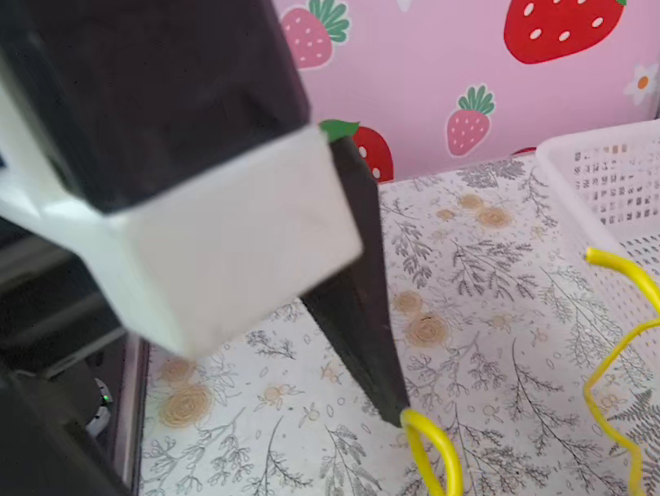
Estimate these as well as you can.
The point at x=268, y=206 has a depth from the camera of 76 mm.
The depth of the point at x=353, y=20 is 636 mm.
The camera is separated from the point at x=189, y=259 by 72 mm.
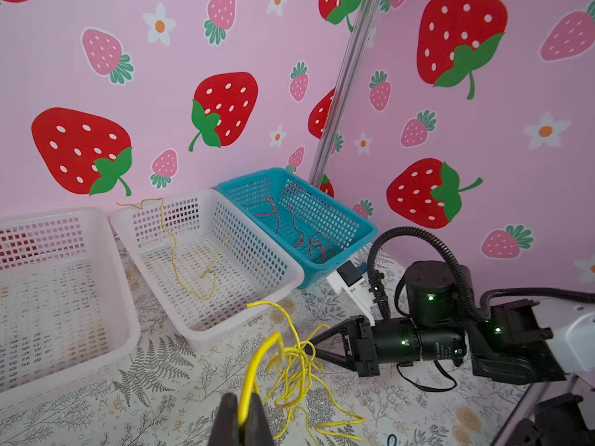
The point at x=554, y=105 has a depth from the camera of 646 mm.
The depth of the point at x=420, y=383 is 576 mm.
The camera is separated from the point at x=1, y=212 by 471 mm.
